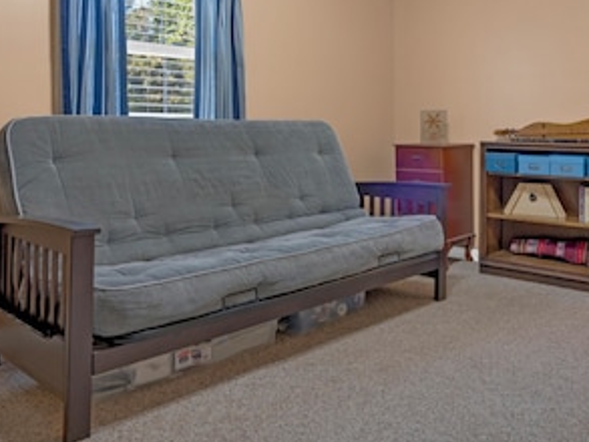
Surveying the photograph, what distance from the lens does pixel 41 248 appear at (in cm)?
211

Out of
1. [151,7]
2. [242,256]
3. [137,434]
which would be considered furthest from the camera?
[151,7]

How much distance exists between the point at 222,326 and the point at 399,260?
1033 mm

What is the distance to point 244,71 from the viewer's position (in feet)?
11.4

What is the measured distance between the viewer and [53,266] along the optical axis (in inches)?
80.6

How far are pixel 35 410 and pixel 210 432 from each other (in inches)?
24.0

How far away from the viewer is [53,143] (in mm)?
2492

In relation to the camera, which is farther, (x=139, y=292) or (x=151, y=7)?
(x=151, y=7)

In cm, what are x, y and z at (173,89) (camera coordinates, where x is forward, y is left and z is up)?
(327, 63, 71)

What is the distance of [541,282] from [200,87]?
7.45 feet

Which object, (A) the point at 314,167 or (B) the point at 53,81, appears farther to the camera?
(A) the point at 314,167

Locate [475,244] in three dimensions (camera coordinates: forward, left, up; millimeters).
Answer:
(4192, -1257, -152)

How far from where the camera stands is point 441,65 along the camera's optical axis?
429 centimetres

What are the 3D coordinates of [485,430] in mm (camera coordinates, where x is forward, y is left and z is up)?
(1874, -575, -618)

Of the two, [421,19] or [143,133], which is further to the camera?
[421,19]

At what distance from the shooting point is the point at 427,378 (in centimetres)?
227

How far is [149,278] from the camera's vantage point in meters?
2.08

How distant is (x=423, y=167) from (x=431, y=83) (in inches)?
28.6

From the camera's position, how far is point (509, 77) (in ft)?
12.9

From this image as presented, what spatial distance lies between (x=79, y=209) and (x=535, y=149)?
2.54 m

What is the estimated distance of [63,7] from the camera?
2727 mm

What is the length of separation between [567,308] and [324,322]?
1266 millimetres

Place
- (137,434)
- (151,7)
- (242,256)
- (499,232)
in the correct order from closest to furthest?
(137,434)
(242,256)
(151,7)
(499,232)
